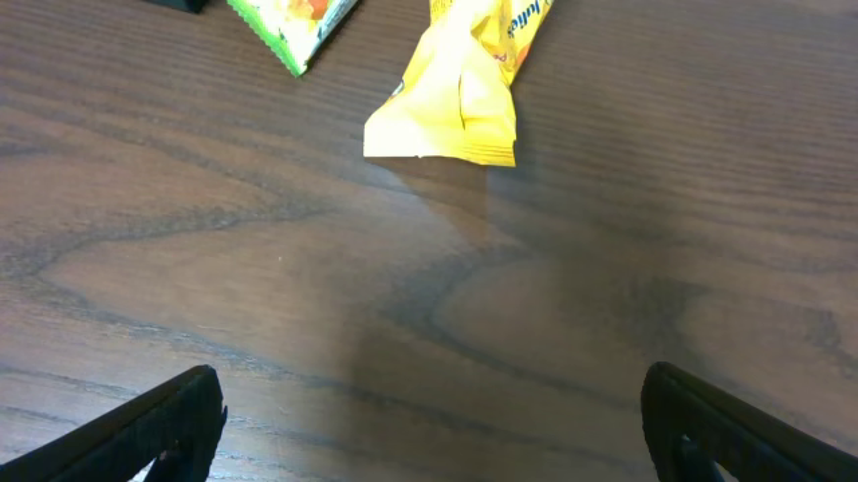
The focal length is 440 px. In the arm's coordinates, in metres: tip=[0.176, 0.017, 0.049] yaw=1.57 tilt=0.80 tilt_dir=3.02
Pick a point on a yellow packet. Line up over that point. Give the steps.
Yellow packet: pixel (445, 115)
Spot straight below the gripper: (404, 400)
Error right in the image ~ 0.011 m
Error up in the image ~ 0.098 m
Image right, in the arm's axes = (cos(yaw), sin(yaw)) = (cos(1.57), sin(1.57)) = (0.001, 1.000)
Image up, in the arm's axes = (-sin(yaw), cos(yaw)) = (-1.000, 0.001)
Move = error right * image right + error up * image up = 0.011 * (0.001, 1.000) + 0.098 * (-1.000, 0.001) = (-0.098, 0.011) m
Target = tip + move = (0.176, 0.017) + (-0.098, 0.011) = (0.078, 0.028) m
Length of the move = sqrt((-0.098)**2 + 0.011**2) = 0.099 m
Lined up to begin with (within 0.02 m)? 0.099 >= 0.02, so no
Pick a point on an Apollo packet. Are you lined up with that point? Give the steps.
Apollo packet: pixel (292, 24)
Spot straight below the gripper: (404, 400)
Error right in the image ~ -0.051 m
Error up in the image ~ 0.147 m
Image right, in the arm's axes = (cos(yaw), sin(yaw)) = (cos(1.57), sin(1.57)) = (0.001, 1.000)
Image up, in the arm's axes = (-sin(yaw), cos(yaw)) = (-1.000, 0.001)
Move = error right * image right + error up * image up = -0.051 * (0.001, 1.000) + 0.147 * (-1.000, 0.001) = (-0.147, -0.051) m
Target = tip + move = (0.176, 0.017) + (-0.147, -0.051) = (0.029, -0.034) m
Length of the move = sqrt((-0.147)**2 + (-0.051)**2) = 0.156 m
Lined up (within 0.02 m)? 0.156 >= 0.02, so no
